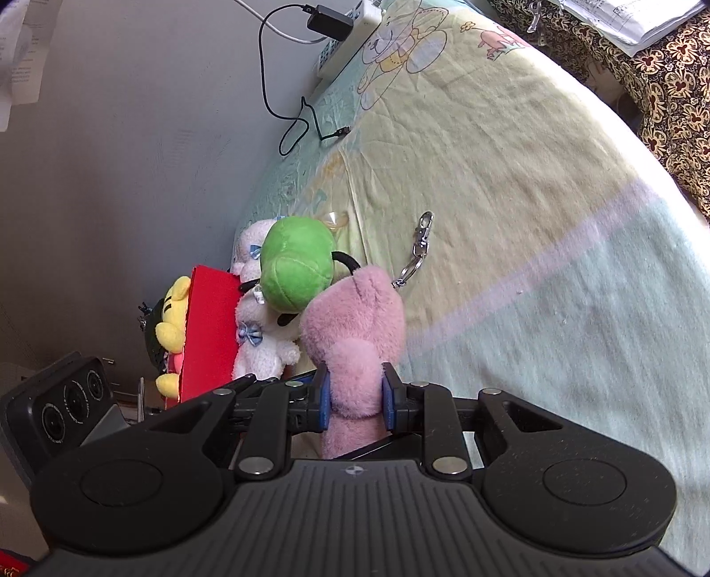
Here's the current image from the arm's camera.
Operator: how far away is the yellow plush at pixel 171,311 from the metal clip at pixel 420,242
I need it in meters.
Robot: 0.308
Operator: Determine whether the red box at pixel 209,337 is positioned at a distance of less than 0.8 m from the camera.
Robot: yes
Operator: What's the distance from my viewpoint to the yellow plush at pixel 171,311, in meters?
Robot: 0.366
Operator: How much distance separates the camera from point 310,393, in meters?
Robot: 0.104
